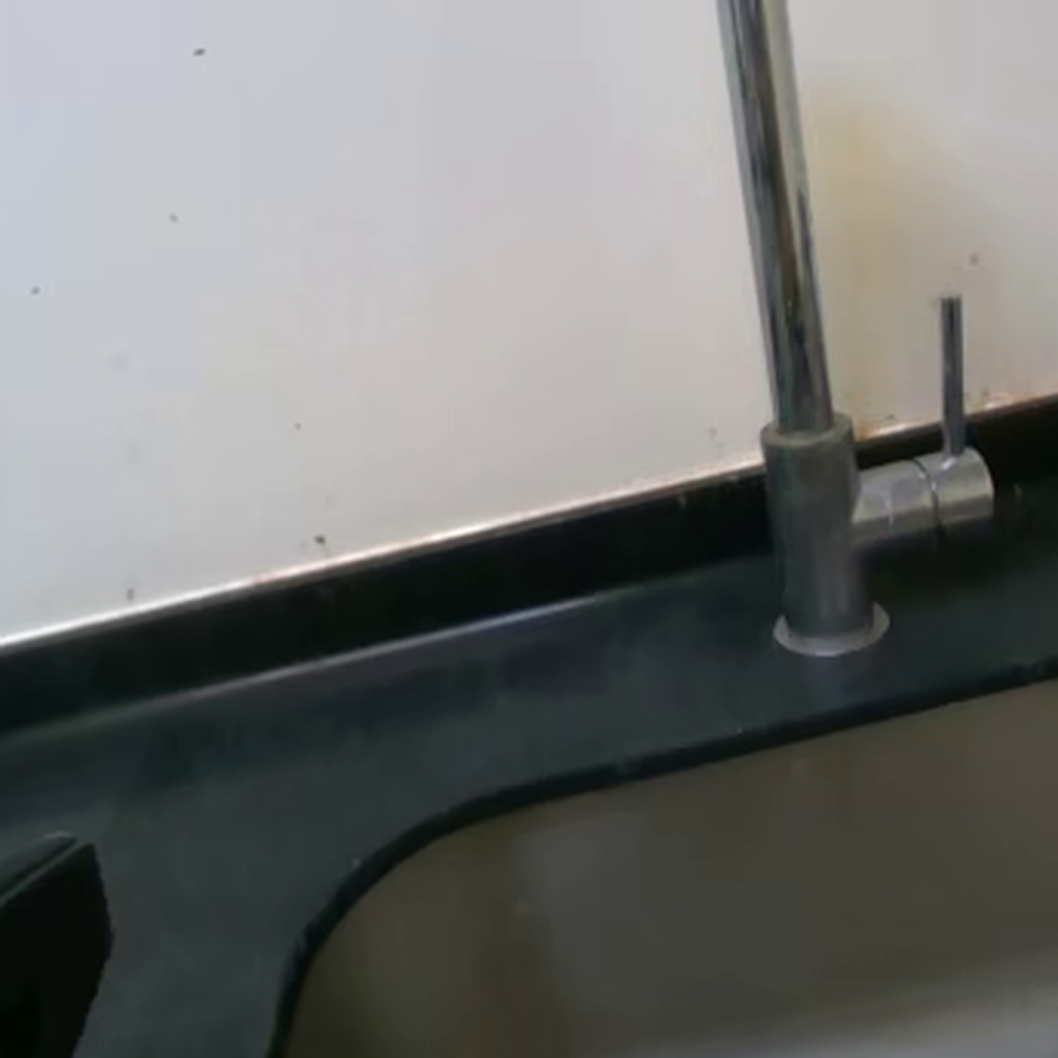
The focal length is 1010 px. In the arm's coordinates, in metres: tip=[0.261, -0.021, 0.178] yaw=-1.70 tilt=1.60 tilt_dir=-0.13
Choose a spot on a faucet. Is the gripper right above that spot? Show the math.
Faucet: pixel (844, 507)
Going straight down, the gripper lands: below the image
Offset right in the image ≈ 0.066 m
Offset up in the image ≈ 0.271 m
Image right, in the arm's axes = (cos(yaw), sin(yaw)) = (cos(-1.70), sin(-1.70)) = (-0.129, -0.992)
Image up, in the arm's axes = (-sin(yaw), cos(yaw)) = (0.992, -0.129)
Move = offset right * image right + offset up * image up = 0.066 * (-0.129, -0.992) + 0.271 * (0.992, -0.129) = (0.260, -0.100) m
Goal = tip + move = (0.261, -0.021) + (0.260, -0.100) = (0.521, -0.121) m
Length of the move = sqrt(0.260^2 + (-0.100)^2) = 0.279 m
Lined up (within 0.02 m)? 0.279 >= 0.02, so no
